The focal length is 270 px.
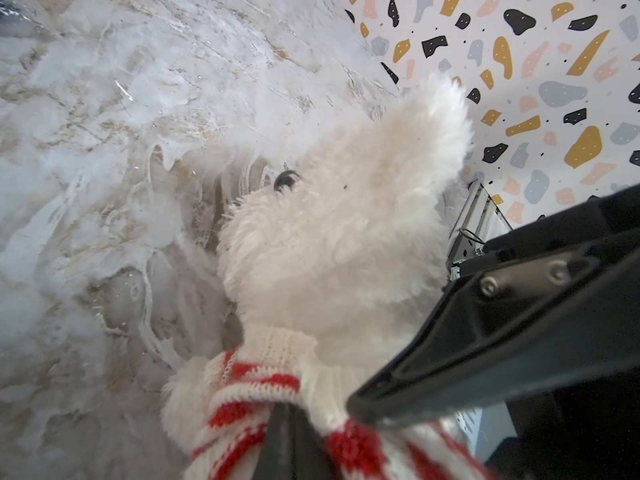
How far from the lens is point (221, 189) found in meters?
0.219

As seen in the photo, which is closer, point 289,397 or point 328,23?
point 289,397

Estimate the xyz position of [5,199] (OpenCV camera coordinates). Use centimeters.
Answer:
(-17.2, -2.1, 13.1)

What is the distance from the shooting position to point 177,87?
0.230 metres

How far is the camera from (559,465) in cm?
9.1

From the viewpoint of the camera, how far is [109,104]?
18.7 centimetres

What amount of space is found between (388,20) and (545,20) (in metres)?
0.258

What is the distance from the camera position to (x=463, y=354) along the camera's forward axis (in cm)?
6.8

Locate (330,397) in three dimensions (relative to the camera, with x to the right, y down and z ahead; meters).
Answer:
(0.003, 0.043, 0.077)

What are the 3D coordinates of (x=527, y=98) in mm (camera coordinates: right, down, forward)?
(372, -239, 545)

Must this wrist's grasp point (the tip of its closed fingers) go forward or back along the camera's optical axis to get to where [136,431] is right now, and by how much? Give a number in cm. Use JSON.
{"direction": "forward", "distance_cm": 3.9}

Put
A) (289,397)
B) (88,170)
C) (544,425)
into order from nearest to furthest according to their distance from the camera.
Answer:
(289,397)
(544,425)
(88,170)

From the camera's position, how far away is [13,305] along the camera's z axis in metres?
0.118

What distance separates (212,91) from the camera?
0.832 feet

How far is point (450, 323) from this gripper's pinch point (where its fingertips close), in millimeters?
61

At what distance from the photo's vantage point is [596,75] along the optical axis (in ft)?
1.640

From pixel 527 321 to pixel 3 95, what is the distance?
27.2 centimetres

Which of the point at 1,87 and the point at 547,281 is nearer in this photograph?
the point at 547,281

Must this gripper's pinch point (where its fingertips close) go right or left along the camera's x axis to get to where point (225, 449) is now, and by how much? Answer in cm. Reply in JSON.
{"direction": "left", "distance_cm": 1.9}

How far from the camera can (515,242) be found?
0.385ft

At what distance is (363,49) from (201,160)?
0.437 meters

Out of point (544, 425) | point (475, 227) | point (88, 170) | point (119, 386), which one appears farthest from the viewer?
point (475, 227)

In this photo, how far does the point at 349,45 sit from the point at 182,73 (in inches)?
13.95

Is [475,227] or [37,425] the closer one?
[37,425]

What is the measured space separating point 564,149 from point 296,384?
0.680 metres

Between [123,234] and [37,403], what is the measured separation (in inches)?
3.58

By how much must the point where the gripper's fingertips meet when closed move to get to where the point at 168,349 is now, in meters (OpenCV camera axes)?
(-0.082, 0.007, 0.061)
